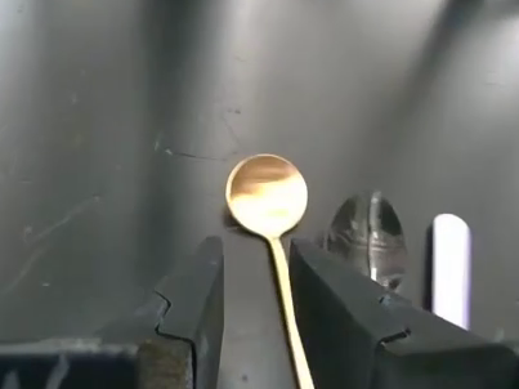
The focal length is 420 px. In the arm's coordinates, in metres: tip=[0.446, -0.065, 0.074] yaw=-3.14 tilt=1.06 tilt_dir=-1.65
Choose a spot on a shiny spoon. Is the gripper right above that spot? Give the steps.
Shiny spoon: at (265, 191)
Where the gripper would land: (221, 349)
Gap right in the image ≈ 0.019 m
Gap up in the image ≈ 0.071 m
Image right, in the arm's axes = (cos(yaw), sin(yaw)) = (cos(-3.14), sin(-3.14)) = (-1.000, -0.002)
Image up, in the arm's axes = (-sin(yaw), cos(yaw)) = (0.002, -1.000)
Move = gap right · image right + gap up · image up = 0.019 · (-1.000, -0.002) + 0.071 · (0.002, -1.000) = (-0.019, -0.071) m
Goal = tip + move = (0.446, -0.065) + (-0.019, -0.071) = (0.427, -0.136) m
Distance to move = √((-0.019)² + (-0.071)²) = 0.073 m
Lined up (within 0.02 m)? 0.073 ≥ 0.02, so no
